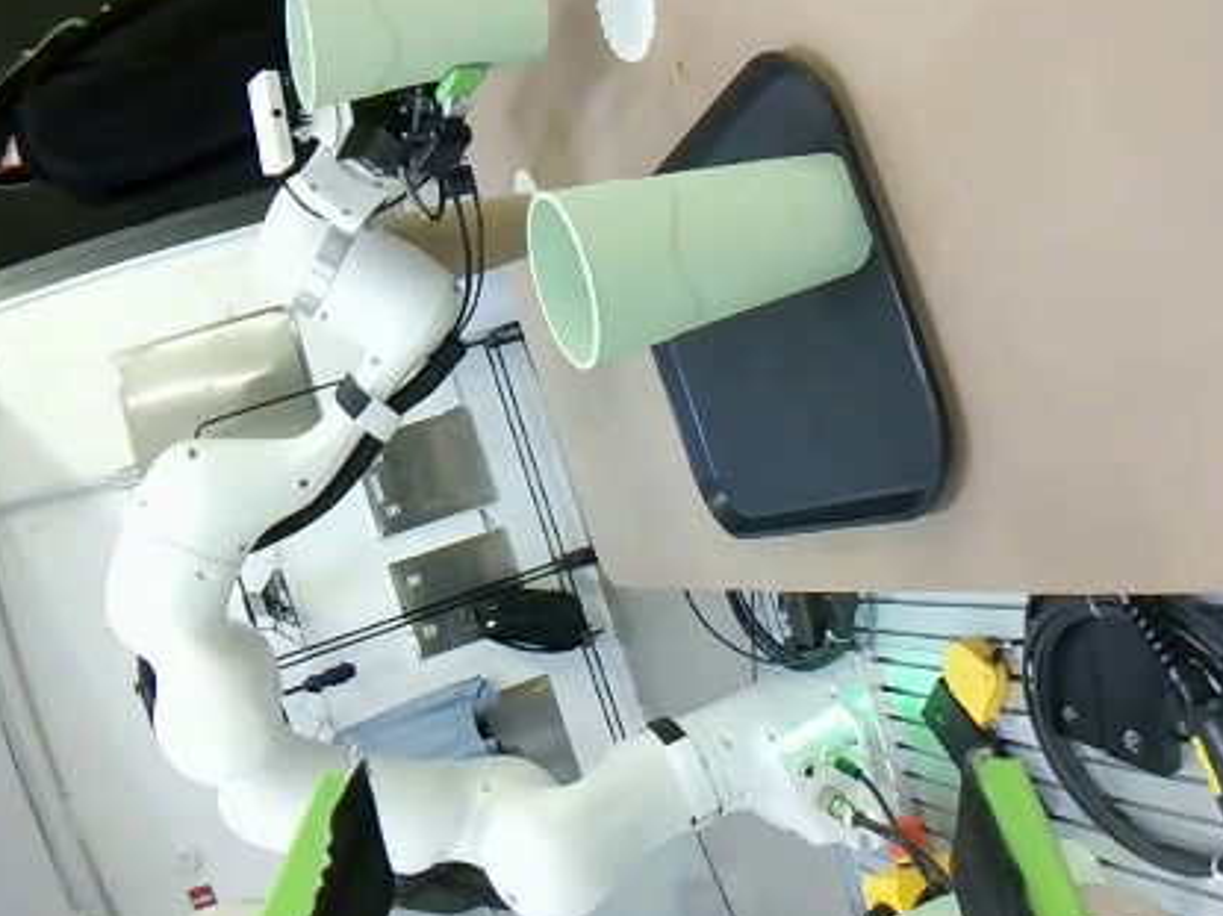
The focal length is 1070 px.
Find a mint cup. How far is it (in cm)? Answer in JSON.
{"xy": [652, 257], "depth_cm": 47.4}
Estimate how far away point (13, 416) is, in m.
3.696
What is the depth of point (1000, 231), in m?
0.441
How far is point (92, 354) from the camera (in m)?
3.831
